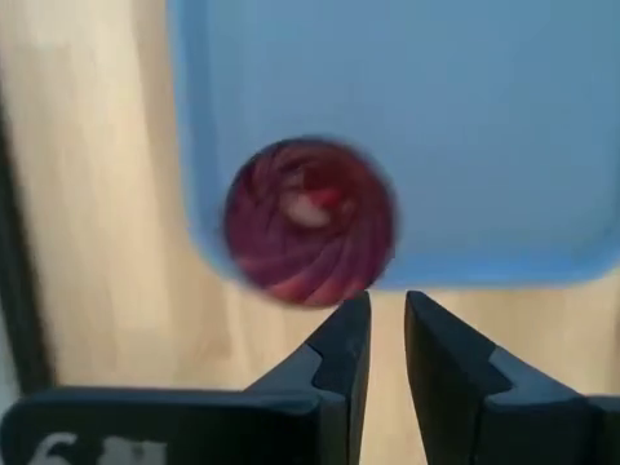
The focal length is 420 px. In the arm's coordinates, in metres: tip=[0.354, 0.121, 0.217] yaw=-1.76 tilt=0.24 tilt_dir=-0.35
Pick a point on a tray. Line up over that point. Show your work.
Tray: pixel (496, 96)
Where the gripper would land: (362, 254)
Error right in the image ≈ 0.109 m
Error up in the image ≈ 0.099 m
Image right, in the arm's axes = (cos(yaw), sin(yaw)) = (cos(-1.76), sin(-1.76)) = (-0.188, -0.982)
Image up, in the arm's axes = (-sin(yaw), cos(yaw)) = (0.982, -0.188)
Move = error right × image right + error up × image up = 0.109 × (-0.188, -0.982) + 0.099 × (0.982, -0.188) = (0.077, -0.126) m
Goal = tip + move = (0.354, 0.121) + (0.077, -0.126) = (0.431, -0.005) m
Length of the move = √(0.077² + (-0.126)²) = 0.148 m
Lined up before the move (within 0.02 m)? 0.148 ≥ 0.02, so no
